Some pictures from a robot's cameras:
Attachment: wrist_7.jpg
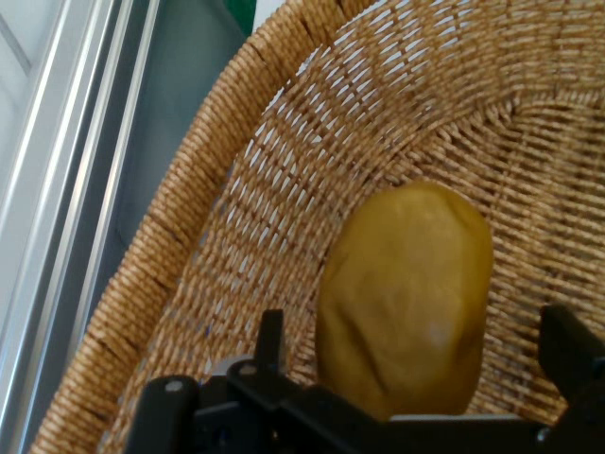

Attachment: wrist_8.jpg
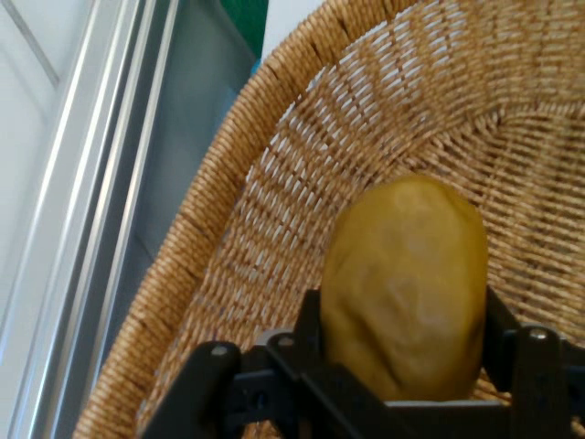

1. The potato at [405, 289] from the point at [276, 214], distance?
Roughly 4.4 in in a straight line.
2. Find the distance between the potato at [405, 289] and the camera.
That's 5.8 in.
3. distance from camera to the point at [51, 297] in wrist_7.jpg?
Maybe 13.8 in.
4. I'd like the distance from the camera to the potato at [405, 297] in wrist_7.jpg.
That's 6.6 in.
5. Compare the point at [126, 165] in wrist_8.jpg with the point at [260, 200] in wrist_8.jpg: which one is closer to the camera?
The closer one is the point at [260, 200] in wrist_8.jpg.
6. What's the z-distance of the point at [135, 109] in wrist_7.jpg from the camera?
16.9 in from the camera.
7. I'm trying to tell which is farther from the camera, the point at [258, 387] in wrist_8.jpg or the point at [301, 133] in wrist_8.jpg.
The point at [301, 133] in wrist_8.jpg is the farther one.
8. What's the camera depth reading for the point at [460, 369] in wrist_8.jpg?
Around 5.8 in.
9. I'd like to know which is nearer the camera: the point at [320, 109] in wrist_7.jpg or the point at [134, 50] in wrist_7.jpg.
the point at [320, 109] in wrist_7.jpg
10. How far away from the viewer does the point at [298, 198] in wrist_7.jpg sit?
9.4 in, roughly.
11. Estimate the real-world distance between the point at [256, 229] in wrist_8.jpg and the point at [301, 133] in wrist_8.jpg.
Best guess: 1.9 in.
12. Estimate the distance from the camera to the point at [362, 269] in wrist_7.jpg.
7.0 in from the camera.
